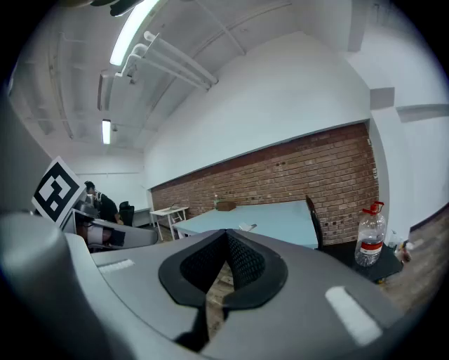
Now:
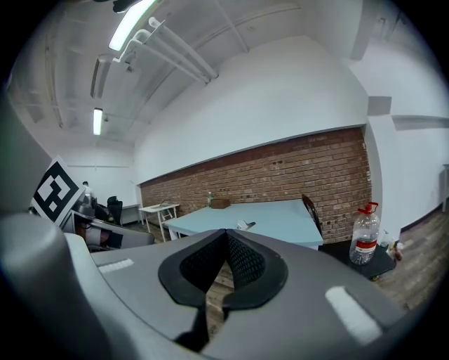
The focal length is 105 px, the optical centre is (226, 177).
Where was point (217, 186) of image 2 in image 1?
[223, 189]
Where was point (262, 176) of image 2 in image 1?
[266, 178]
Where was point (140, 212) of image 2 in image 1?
[151, 216]
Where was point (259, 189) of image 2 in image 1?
[263, 191]
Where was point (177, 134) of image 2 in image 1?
[183, 140]
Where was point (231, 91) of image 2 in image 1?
[231, 96]
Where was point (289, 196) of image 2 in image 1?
[293, 197]
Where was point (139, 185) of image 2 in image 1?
[150, 190]
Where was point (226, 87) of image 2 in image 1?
[227, 92]
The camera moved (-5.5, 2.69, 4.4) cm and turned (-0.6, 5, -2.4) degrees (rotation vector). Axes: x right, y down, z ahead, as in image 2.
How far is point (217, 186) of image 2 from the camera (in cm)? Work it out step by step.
Match in image 1: (223, 189)
Lens distortion: small
With the camera's turn undone = (223, 189) rotated by (0.6, -5, 2.4) degrees = (213, 188)
Shift in x = 213 - 217 = -4 px, too small to triangulate
Depth by eye ~ 151.9 cm
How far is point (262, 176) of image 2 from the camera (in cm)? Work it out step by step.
Match in image 1: (266, 178)
Lens distortion: small
With the camera's turn undone = (266, 178) rotated by (0.6, -5, 2.4) degrees = (256, 178)
Shift in x = 256 - 262 = -6 px, too small to triangulate
Depth by eye ~ 119.6 cm
